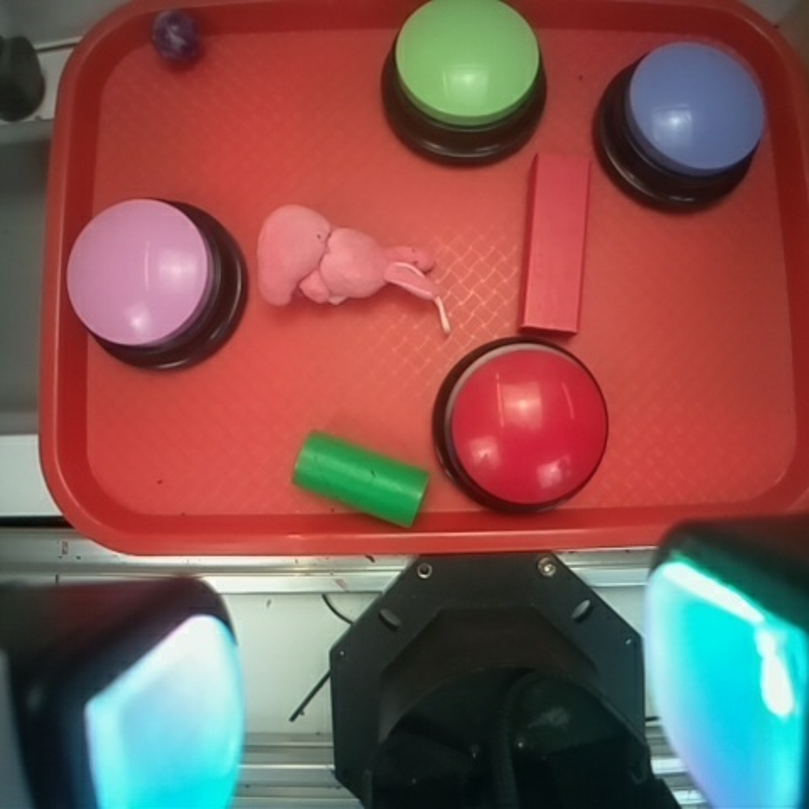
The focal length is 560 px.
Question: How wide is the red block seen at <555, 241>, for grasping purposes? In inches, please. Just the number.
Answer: 1.1

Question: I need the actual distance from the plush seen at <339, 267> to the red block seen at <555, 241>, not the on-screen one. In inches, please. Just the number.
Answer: 4.2

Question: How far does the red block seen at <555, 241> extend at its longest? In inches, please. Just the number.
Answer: 3.7

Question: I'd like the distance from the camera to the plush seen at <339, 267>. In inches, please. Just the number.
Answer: 9.9

